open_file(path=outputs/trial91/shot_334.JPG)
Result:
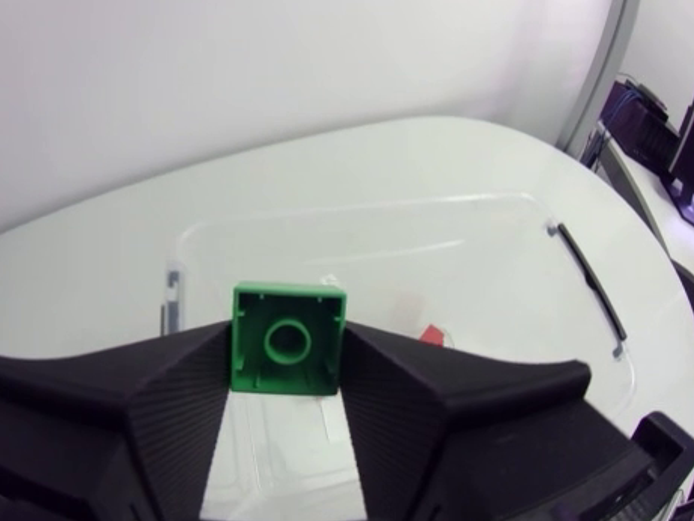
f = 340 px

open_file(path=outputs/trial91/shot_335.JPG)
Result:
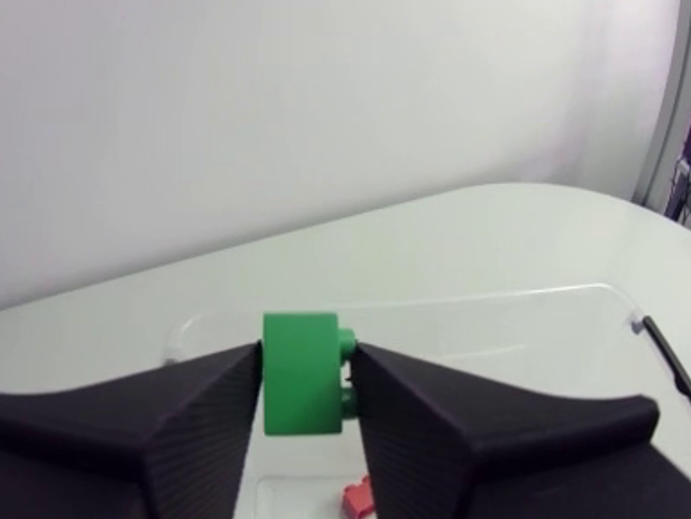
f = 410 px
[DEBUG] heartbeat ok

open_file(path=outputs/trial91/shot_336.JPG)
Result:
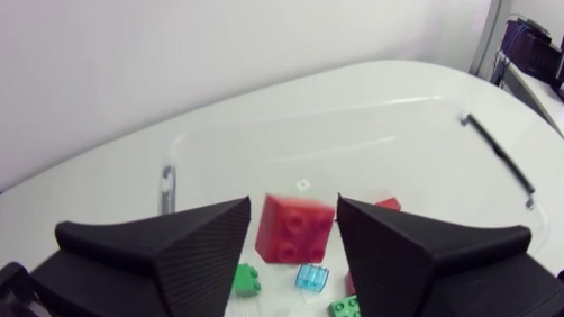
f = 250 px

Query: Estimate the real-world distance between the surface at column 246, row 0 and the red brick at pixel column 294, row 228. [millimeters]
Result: 456 mm
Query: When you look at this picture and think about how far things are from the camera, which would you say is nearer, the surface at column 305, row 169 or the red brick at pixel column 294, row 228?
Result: the red brick at pixel column 294, row 228
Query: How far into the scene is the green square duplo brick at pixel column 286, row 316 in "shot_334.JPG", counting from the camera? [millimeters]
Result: 99 mm
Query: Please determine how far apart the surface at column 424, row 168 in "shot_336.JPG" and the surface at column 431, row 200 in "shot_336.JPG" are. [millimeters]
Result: 69 mm
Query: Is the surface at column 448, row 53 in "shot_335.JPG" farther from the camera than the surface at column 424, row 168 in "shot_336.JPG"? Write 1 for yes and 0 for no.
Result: 1
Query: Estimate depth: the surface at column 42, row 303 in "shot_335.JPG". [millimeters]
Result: 425 mm
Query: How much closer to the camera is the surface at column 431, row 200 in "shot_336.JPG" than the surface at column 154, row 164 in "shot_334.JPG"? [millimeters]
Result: 96 mm
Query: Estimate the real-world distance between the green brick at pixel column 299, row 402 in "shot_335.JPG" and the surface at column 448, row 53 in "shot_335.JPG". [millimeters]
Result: 593 mm
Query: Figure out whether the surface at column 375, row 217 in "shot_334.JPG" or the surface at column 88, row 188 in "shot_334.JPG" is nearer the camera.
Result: the surface at column 375, row 217 in "shot_334.JPG"
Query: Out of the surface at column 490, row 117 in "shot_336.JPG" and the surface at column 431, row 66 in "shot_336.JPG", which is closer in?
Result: the surface at column 490, row 117 in "shot_336.JPG"
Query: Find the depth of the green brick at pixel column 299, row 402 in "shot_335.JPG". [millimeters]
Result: 96 mm
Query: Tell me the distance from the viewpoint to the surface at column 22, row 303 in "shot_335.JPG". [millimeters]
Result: 430 mm
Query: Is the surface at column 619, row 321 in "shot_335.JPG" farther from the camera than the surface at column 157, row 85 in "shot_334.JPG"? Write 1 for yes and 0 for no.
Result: 0
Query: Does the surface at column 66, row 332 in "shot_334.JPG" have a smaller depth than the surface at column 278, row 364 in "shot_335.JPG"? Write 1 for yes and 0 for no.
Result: 0
